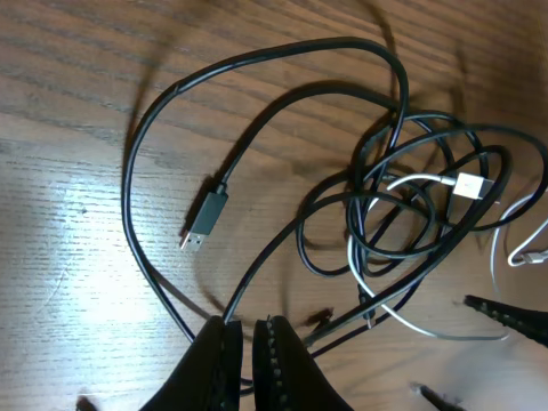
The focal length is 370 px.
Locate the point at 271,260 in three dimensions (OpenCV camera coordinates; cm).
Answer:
(-0.2, 3.8, 25.4)

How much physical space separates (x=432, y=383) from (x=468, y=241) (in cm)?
21.4

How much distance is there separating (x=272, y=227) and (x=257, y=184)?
0.115ft

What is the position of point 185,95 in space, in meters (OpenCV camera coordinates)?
(-0.043, -0.054, 0.179)

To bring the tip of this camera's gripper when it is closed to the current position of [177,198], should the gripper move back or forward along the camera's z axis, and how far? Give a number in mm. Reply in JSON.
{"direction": "forward", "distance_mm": 108}

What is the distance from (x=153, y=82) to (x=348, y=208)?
0.145 metres

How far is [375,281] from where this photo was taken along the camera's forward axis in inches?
12.14

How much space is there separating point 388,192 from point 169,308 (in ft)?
0.550

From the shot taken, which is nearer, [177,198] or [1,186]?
[1,186]

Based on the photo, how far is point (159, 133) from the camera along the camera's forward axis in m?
0.182

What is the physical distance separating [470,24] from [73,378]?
334 mm

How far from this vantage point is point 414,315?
0.360 m

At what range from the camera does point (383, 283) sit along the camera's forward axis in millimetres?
315

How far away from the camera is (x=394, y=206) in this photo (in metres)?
0.274

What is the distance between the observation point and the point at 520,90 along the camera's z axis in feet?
0.871

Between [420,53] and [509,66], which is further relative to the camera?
[509,66]

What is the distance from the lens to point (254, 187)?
220mm

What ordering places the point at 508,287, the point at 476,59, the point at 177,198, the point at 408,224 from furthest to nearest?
the point at 508,287, the point at 408,224, the point at 476,59, the point at 177,198

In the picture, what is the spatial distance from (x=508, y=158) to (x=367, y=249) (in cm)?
11.4

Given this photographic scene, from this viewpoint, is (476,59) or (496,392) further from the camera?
(496,392)

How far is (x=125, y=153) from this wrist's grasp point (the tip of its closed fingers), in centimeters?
12.4

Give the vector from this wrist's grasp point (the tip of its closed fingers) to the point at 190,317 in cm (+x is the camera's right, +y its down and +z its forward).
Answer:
(-5.0, 4.3, 15.6)

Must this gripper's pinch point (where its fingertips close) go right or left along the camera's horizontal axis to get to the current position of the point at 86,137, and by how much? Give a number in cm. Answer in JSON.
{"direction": "left", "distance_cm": 8.1}

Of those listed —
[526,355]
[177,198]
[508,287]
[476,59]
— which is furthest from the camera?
[526,355]

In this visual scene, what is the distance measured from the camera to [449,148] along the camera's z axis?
10.39 inches

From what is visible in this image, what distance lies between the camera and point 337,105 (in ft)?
0.704

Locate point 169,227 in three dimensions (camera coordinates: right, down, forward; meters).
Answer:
(-0.061, 0.013, 0.211)
